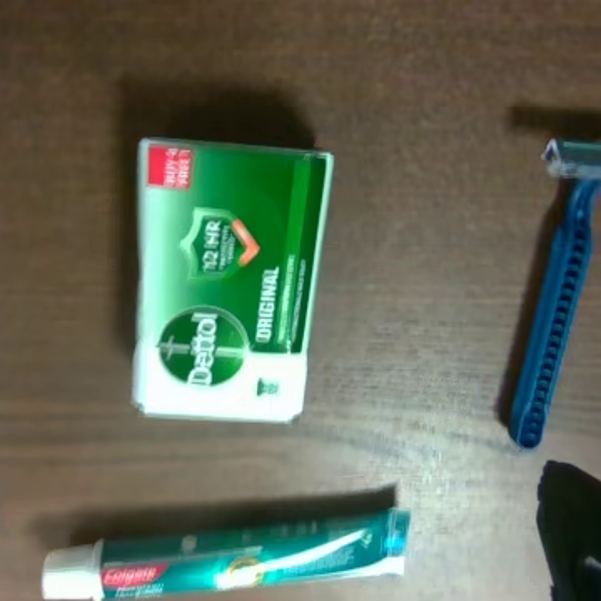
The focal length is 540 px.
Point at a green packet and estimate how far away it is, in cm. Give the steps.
Pixel: (232, 199)
Edge pixels: (218, 418), (236, 145)
Span in the image = √((236 − 218)² + (418 − 145)²) = 274 px
True span ≈ 8.7 cm
Depth = focal length × true span ÷ span in the image = 540 × 8.7 ÷ 274 = 17.1 cm
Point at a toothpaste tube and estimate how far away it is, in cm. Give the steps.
Pixel: (344, 548)
Edge pixels: (44, 573), (405, 541)
Span in the image = √((405 − 44)² + (573 − 541)²) = 362 px
True span ≈ 14.4 cm
Depth = focal length × true span ÷ span in the image = 540 × 14.4 ÷ 362 = 21.5 cm
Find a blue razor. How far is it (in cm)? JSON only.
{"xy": [593, 164], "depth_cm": 16.7}
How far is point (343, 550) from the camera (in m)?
0.216
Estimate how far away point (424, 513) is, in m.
0.227
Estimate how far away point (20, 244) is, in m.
0.185
